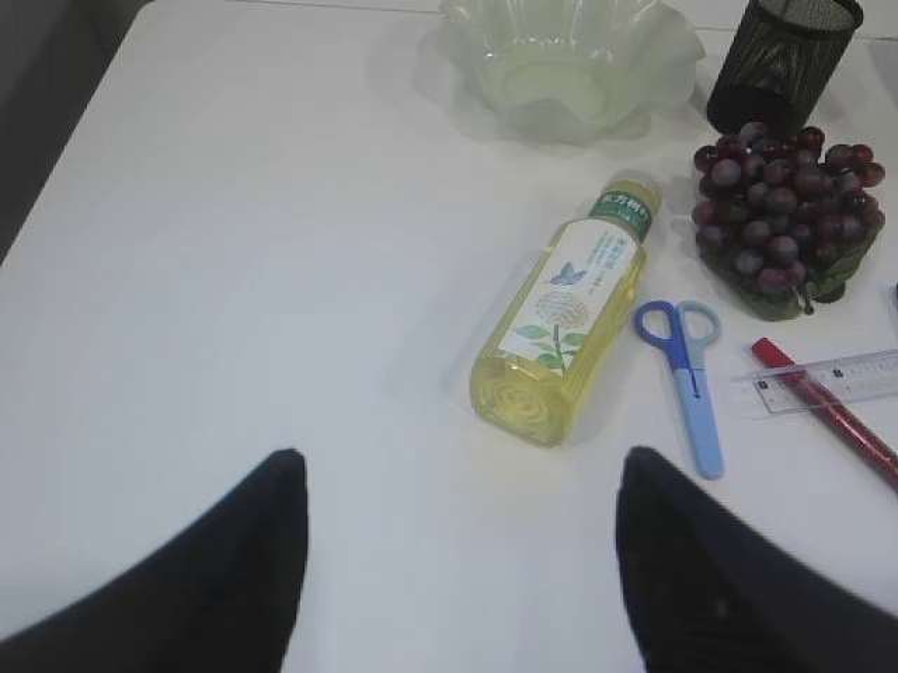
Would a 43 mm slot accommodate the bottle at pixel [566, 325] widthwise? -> no
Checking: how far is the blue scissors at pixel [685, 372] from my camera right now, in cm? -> 42.0
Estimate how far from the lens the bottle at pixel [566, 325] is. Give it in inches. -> 14.5
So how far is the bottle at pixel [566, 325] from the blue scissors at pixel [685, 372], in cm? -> 10.0
